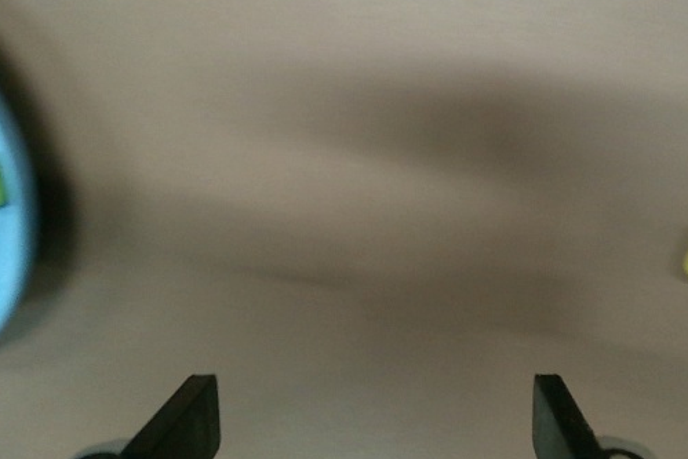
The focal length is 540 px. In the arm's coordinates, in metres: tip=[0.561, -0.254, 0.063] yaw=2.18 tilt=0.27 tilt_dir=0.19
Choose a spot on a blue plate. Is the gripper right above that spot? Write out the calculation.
Blue plate: pixel (0, 195)
Where the gripper would land: (404, 275)
Gap right in the image ~ -0.172 m
Gap up in the image ~ 0.037 m
Image right, in the arm's axes = (cos(yaw), sin(yaw)) = (cos(2.18), sin(2.18)) = (-0.572, 0.820)
Image up, in the arm's axes = (-sin(yaw), cos(yaw)) = (-0.820, -0.572)
Move = gap right * image right + gap up * image up = -0.172 * (-0.572, 0.820) + 0.037 * (-0.820, -0.572) = (0.068, -0.162) m
Target = tip + move = (0.561, -0.254) + (0.068, -0.162) = (0.629, -0.416) m
Length of the move = sqrt(0.068**2 + (-0.162)**2) = 0.176 m
Lined up (within 0.02 m)? 0.176 >= 0.02, so no
